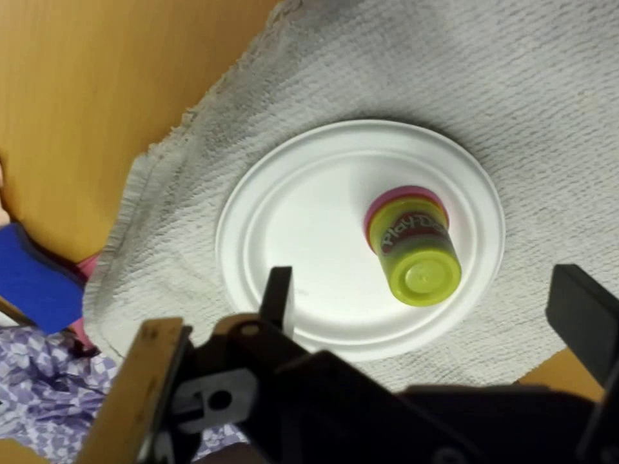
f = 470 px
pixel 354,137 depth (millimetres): 247
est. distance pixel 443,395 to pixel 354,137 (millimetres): 175
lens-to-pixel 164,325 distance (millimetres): 113
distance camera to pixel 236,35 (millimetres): 374
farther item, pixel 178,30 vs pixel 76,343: pixel 76,343
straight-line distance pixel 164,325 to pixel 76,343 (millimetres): 475
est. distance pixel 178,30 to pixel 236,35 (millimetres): 45
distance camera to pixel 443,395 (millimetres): 92
